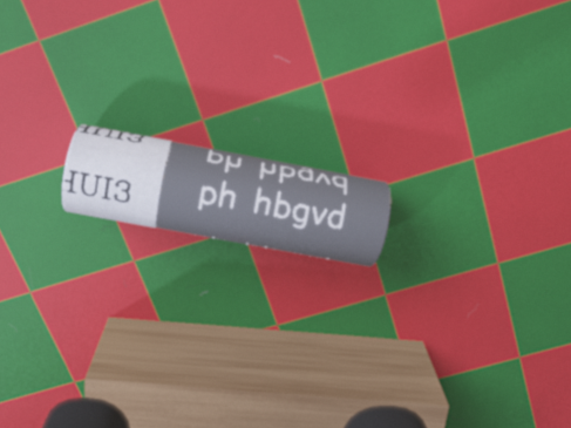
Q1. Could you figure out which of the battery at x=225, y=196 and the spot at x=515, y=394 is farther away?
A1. The spot at x=515, y=394 is further.

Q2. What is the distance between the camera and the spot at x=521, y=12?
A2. About 145 mm.

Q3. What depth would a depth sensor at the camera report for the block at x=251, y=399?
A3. The camera is 147 mm from the block at x=251, y=399.

